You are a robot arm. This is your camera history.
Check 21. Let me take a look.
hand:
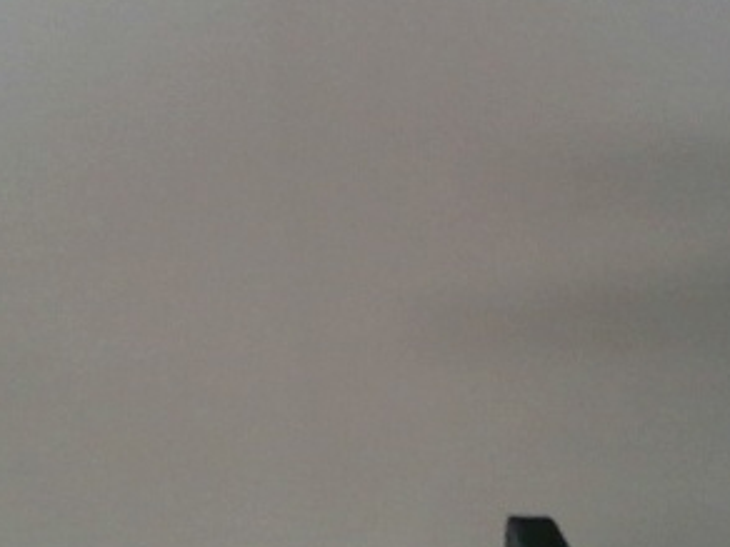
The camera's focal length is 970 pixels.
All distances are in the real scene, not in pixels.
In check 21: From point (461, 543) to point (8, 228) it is 32.5 cm.
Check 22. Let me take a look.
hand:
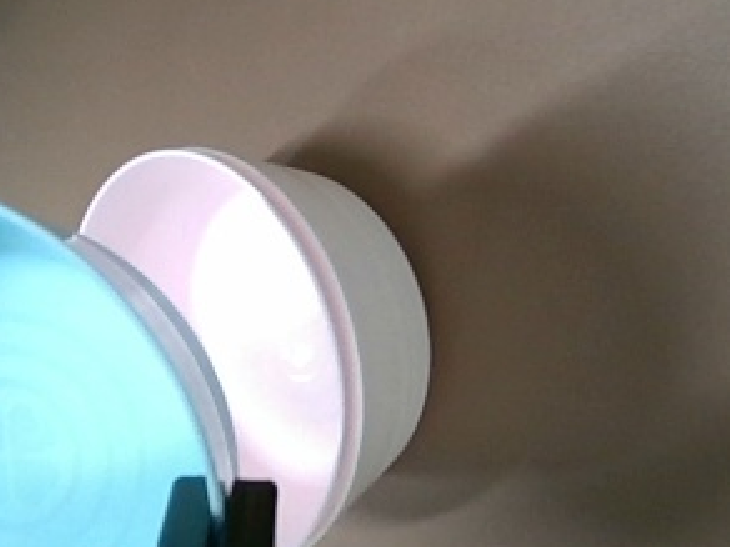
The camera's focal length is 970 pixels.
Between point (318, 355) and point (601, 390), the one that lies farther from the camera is point (318, 355).
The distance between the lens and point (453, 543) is 28.7 cm.
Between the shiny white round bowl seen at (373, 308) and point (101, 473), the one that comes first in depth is point (101, 473).
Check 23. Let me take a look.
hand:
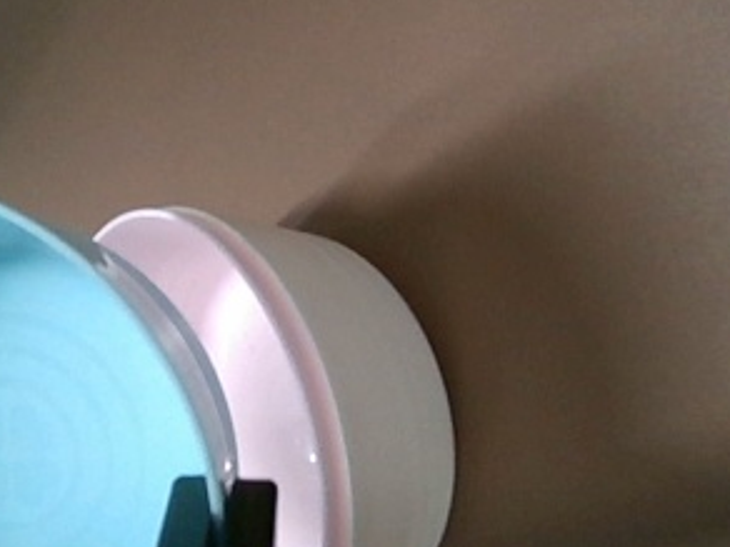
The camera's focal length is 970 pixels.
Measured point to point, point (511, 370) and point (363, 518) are 4.9 cm apart.
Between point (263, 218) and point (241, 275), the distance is 8.0 cm.
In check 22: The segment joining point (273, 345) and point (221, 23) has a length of 10.9 cm.
